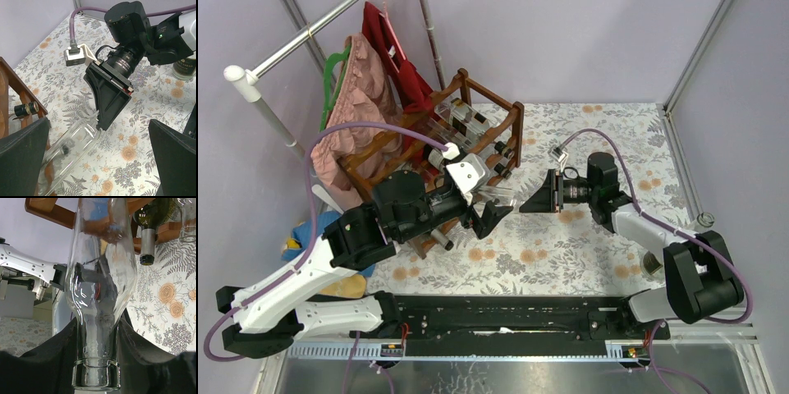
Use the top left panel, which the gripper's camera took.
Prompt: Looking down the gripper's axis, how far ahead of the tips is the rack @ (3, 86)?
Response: 187 mm from the fingertips.

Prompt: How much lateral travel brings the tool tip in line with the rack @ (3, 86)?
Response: 213 mm to the left, roughly.

